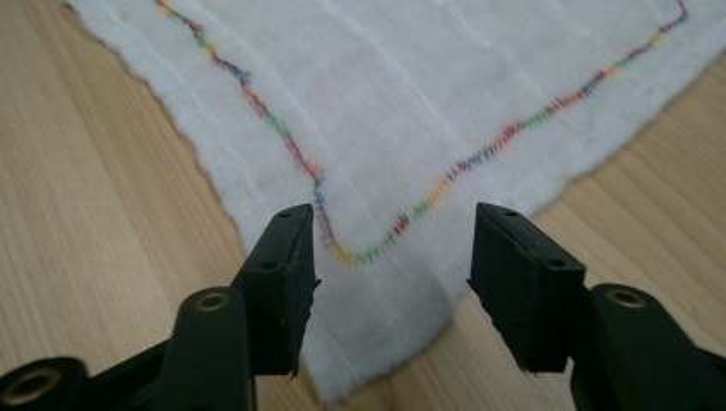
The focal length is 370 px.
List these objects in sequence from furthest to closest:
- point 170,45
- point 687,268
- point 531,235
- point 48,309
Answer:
point 170,45
point 687,268
point 48,309
point 531,235

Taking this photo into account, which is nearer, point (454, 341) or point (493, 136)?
point (454, 341)

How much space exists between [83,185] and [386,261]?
0.360 feet

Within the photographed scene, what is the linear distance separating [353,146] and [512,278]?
0.09 metres

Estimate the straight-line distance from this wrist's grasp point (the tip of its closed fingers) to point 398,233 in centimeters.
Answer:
1.9

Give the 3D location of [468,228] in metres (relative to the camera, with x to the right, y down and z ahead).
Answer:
(0.038, 0.008, 0.134)

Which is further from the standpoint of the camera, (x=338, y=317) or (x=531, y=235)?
(x=338, y=317)

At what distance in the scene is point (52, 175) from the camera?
13.1 cm

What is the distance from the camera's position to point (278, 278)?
0.223 feet

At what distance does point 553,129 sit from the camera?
0.517ft

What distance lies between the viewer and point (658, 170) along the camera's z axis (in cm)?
15.2

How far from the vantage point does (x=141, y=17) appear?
169 millimetres

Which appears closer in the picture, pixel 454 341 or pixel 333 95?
pixel 454 341

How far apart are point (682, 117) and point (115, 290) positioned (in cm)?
23.7

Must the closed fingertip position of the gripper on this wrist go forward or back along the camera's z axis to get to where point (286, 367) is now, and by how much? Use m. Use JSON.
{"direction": "back", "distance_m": 0.042}

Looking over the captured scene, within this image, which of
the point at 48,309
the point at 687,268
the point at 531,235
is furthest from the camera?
the point at 687,268

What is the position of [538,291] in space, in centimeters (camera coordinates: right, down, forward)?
(3.3, 1.6, 6.9)

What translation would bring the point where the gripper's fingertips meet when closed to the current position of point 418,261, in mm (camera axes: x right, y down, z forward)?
(10, 10, 14)

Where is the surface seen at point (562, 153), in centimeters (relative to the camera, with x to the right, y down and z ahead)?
(8.3, -2.2, 15.2)

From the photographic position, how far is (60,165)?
0.435 feet

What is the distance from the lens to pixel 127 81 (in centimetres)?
15.2

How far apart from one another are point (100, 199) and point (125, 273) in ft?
0.10

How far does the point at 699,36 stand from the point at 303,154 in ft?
0.71

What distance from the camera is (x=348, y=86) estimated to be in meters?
0.16

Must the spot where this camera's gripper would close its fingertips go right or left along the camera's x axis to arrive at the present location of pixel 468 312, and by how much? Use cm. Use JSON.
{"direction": "right", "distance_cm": 2.5}

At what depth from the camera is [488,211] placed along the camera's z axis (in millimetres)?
91

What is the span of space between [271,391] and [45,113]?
0.445 ft
